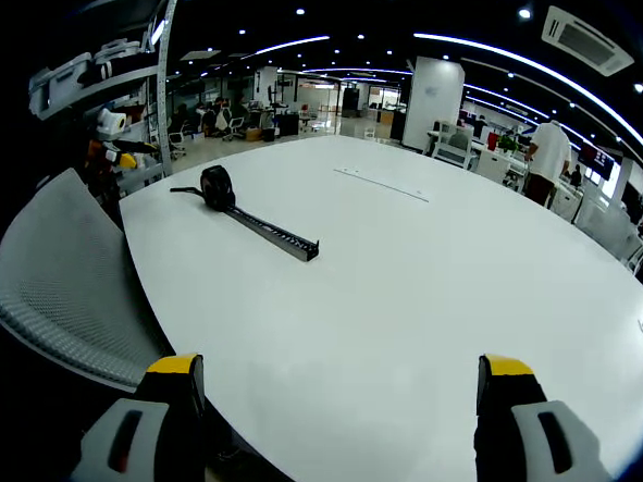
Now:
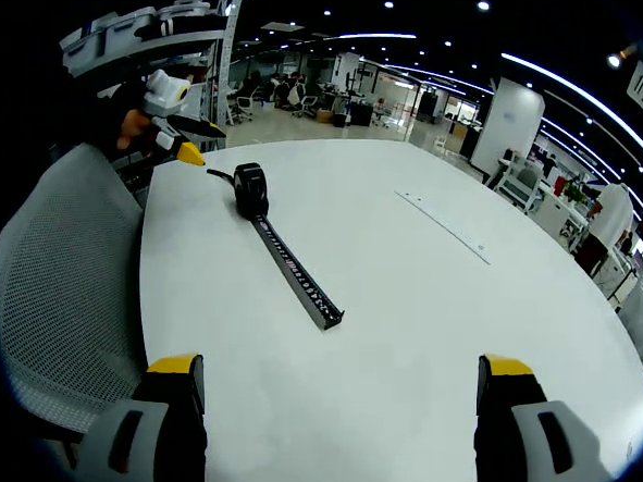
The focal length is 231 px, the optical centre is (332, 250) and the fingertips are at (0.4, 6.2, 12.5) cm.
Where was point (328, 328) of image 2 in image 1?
[309, 260]
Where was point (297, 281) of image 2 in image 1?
[275, 236]
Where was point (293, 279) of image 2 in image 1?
[271, 236]
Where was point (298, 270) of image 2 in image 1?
[274, 229]
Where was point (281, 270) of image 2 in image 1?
[260, 234]
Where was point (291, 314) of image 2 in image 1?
[276, 259]
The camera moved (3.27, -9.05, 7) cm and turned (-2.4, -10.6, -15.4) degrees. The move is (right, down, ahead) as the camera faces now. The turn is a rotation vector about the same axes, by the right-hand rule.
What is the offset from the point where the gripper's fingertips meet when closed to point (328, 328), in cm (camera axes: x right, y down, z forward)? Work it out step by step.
Same point in image 1: (309, 260)
Lens distortion: small
Without the rotation = (309, 260) rotated by (2.4, 10.6, 15.4) degrees = (351, 250)
Disparity in y = 250 - 328 = -78 px
Pixels from centre = 250 - 250 = 0 px
Depth = (focal length * move down - pixels from centre * move ahead) / disparity = (231 * (-9.05) - 0 * 7) / (-78) = (-2090.55 - 0) / (-78) = -2090.55 / (-78) = 26.8 cm
Right of the camera ≈ -0.5 cm
Down from the camera ≈ 9.4 cm
From the fingertips = (right, down, depth) - fingertips = (-0.5, 9.4, 26.8) - (0.4, 6.2, 12.5) = (-0.9, 3.2, 14.3) cm
Between the fingers? no
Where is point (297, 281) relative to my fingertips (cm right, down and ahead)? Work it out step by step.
Same point in image 1: (275, 236)
Lens distortion: small
Without the rotation = (275, 236) rotated by (2.4, 10.6, 15.4) degrees = (325, 218)
Disparity in y = 218 - 281 = -63 px
Pixels from centre = 218 - 250 = -32 px
Depth = (focal length * move down - pixels from centre * move ahead) / disparity = (231 * (-9.05) - (-32) * 7) / (-63) = (-2090.55 - (-224)) / (-63) = -1866.55 / (-63) = 29.6 cm
Right of the camera = (x - centre x) * depth / focal length = (297 - 332) * 29.6 / 231 = -4.5 cm
Down from the camera = (y - centre y) * depth / focal length = (281 - 250) * 29.6 / 231 = 4.0 cm
From the fingertips = (right, down, depth) - fingertips = (-4.5, 4.0, 29.6) - (0.4, 6.2, 12.5) = (-4.9, -2.2, 17.1) cm
Between the fingers? no
